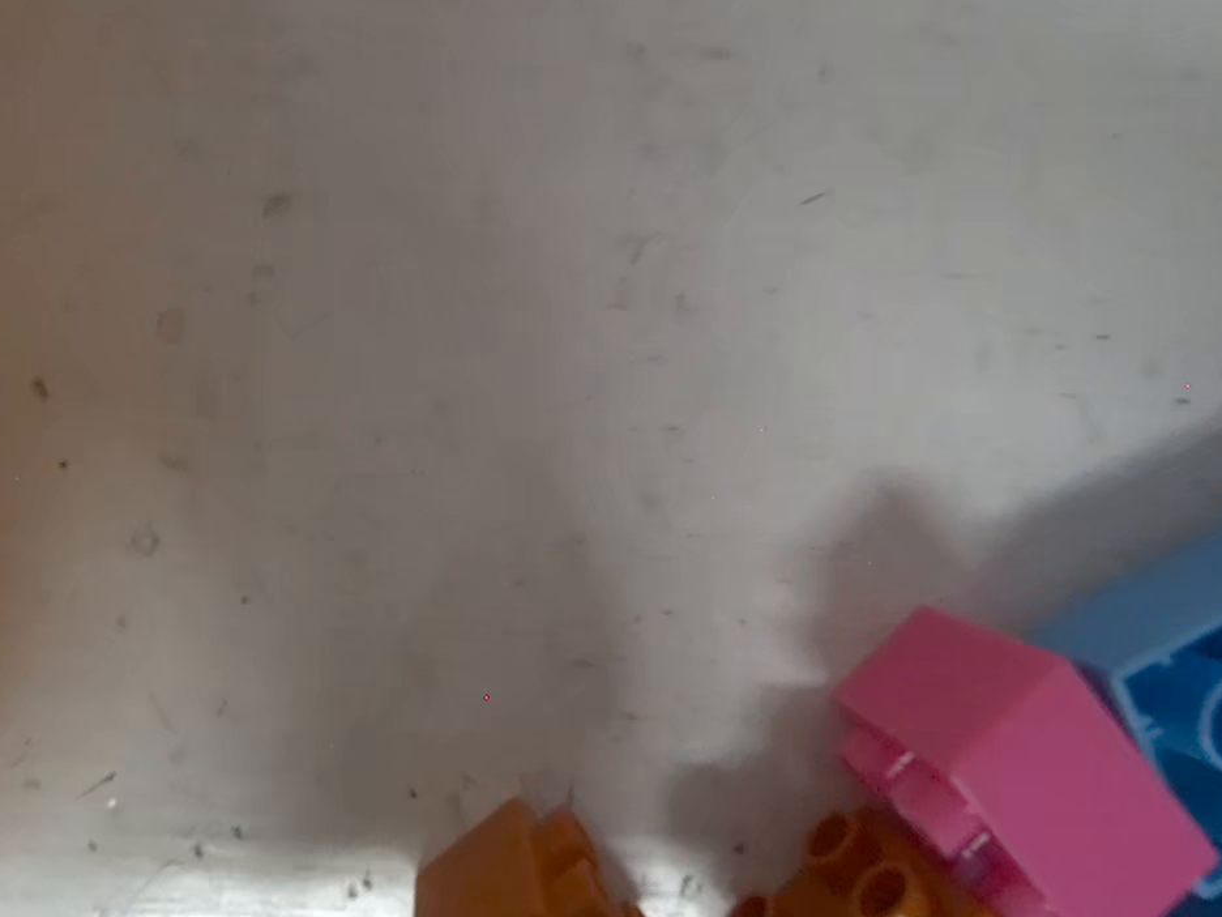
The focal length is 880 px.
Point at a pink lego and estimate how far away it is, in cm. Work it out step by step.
Pixel: (985, 741)
Edge pixels: (945, 856), (1101, 702)
Size in the image = sqrt((1101 - 945)**2 + (856 - 702)**2) = 219 px
True size ~ 2.5 cm
Distance from the camera = focal length * true size / size in the image = 880 * 2.5 / 219 = 10.0 cm
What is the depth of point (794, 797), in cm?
13.4
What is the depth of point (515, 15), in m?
0.124
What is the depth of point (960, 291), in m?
0.131
